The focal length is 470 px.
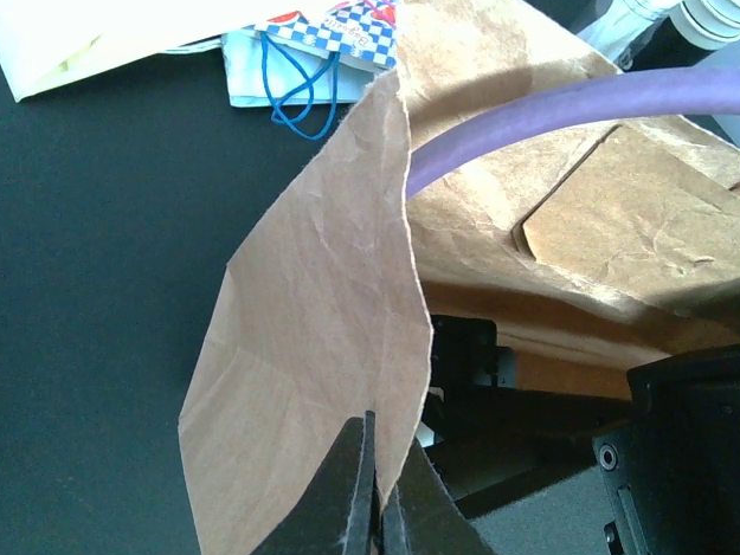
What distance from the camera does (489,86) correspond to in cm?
10.8

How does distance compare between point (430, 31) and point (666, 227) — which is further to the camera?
point (666, 227)

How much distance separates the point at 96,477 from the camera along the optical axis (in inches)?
13.54

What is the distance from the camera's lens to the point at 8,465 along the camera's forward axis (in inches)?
13.16

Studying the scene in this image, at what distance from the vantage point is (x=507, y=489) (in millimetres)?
126

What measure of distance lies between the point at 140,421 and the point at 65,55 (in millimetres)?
310

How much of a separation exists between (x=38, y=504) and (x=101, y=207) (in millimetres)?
232

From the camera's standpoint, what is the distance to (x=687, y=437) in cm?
14.1

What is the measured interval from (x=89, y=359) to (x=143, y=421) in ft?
0.215

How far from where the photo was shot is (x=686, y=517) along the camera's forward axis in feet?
0.439

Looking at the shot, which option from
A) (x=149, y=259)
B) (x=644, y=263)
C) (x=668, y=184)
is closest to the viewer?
(x=668, y=184)

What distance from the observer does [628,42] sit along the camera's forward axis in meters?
0.485

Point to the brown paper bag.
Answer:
(314, 324)

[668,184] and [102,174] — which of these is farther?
[102,174]

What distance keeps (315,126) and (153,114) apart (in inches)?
5.87

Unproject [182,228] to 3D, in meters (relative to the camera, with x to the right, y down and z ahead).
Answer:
(-0.163, -0.042, 0.406)

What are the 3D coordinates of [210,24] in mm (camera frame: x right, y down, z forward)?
(-145, -229, 420)

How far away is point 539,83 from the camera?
10.4cm
